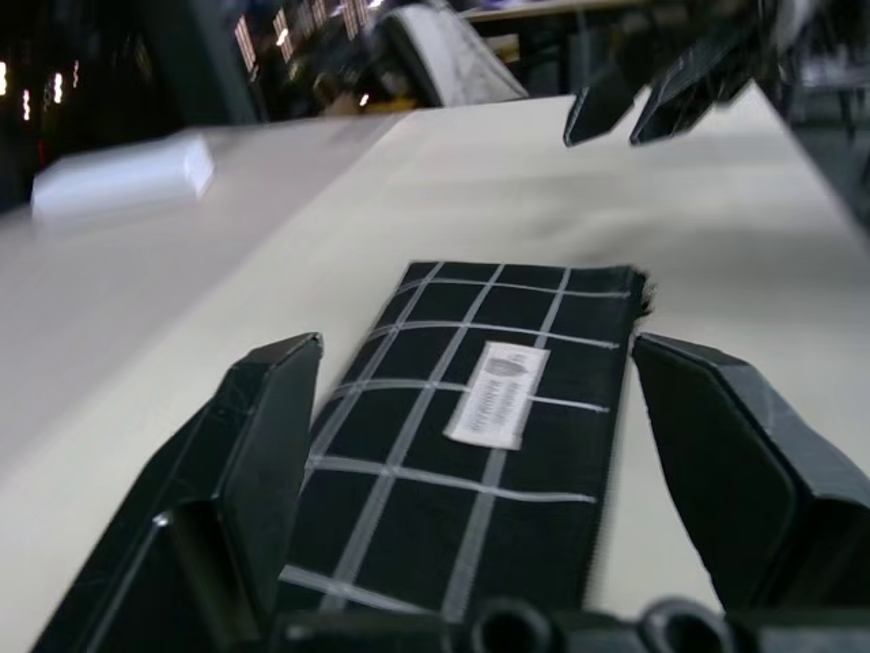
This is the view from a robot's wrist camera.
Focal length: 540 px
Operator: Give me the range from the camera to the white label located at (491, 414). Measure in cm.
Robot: 20.3 cm.
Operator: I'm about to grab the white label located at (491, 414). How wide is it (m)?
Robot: 0.025 m.
